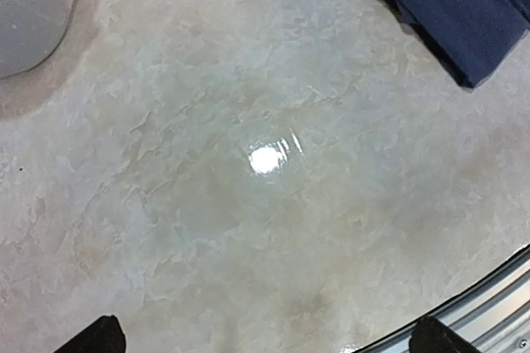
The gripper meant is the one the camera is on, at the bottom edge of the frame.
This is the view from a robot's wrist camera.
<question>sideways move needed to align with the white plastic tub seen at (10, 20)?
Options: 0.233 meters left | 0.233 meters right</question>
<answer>0.233 meters left</answer>
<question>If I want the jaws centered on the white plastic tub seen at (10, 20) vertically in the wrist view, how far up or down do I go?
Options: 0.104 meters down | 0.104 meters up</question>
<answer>0.104 meters up</answer>
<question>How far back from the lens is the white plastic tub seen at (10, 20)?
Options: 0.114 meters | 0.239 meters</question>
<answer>0.239 meters</answer>
